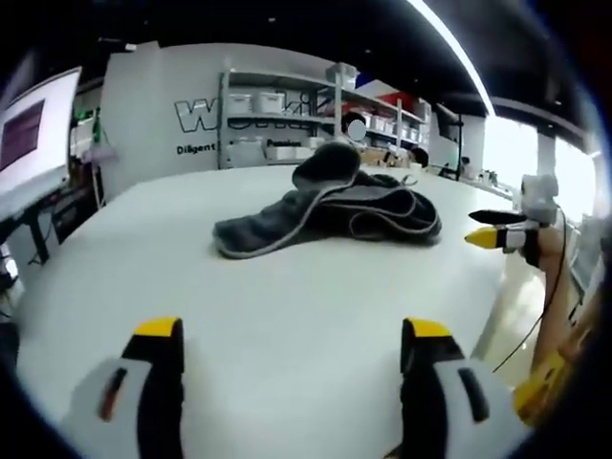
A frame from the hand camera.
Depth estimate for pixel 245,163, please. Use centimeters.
154.8 cm
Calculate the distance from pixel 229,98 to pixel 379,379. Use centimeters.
241.5 cm
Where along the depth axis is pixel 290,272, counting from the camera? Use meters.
0.207 m
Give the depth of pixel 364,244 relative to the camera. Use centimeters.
26.6 cm
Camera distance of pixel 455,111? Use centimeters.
411.7 cm
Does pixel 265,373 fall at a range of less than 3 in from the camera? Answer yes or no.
no
